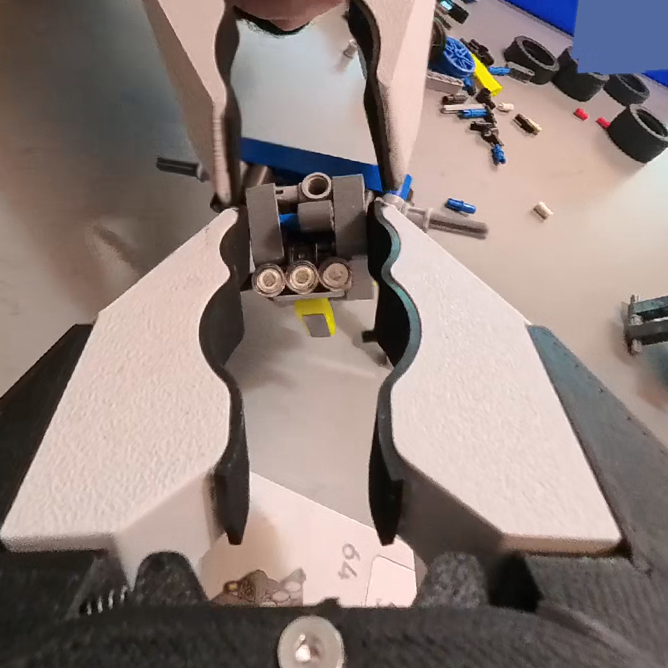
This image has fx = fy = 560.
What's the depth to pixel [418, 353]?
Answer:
8.9 cm
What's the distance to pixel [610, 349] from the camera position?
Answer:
29.4 cm
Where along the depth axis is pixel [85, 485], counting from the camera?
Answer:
6.9 cm
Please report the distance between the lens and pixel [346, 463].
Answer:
19.4 cm
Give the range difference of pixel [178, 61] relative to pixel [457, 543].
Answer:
6.5 cm
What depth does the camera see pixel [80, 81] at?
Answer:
22.1 cm
